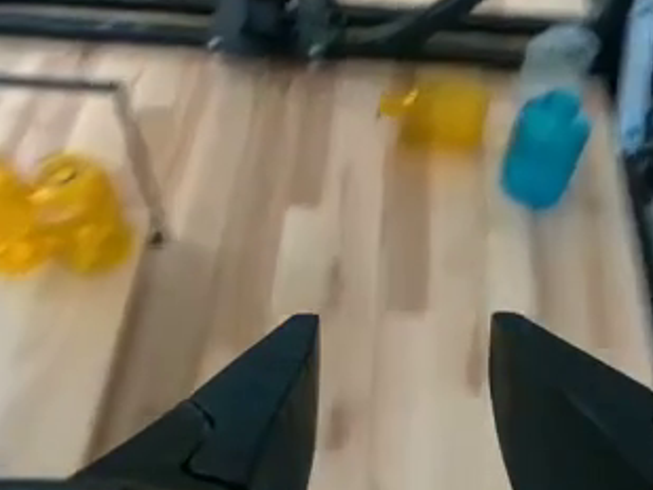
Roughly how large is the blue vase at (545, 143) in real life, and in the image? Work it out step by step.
Real span: about 10.9 cm
Endpoints: (520, 201), (568, 93)
Span in the image = sqrt((568 - 520)^2 + (201 - 93)^2) = 118 px
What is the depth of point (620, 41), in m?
0.677
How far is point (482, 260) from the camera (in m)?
0.603
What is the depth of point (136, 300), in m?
0.571
